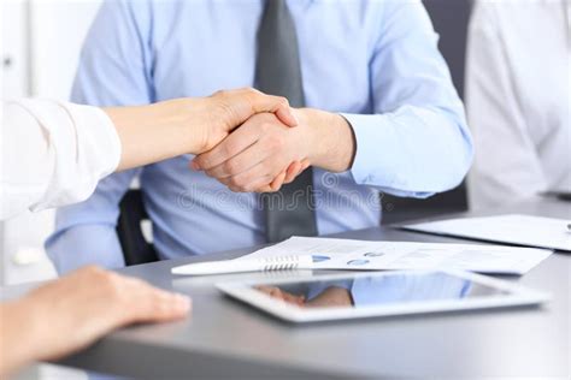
| the white paper document seen at column 405, row 256 size along longest axis | 29.2 centimetres |
| length (the tablet screen) | 19.9 centimetres |
| width of the shirt cuff seen at column 75, row 149 | 8.6 centimetres |
| the tablet computer seen at column 378, row 295 distance from the shirt cuff seen at column 75, row 149 | 30.3 centimetres |
| length estimate for the tablet computer | 25.5 centimetres |
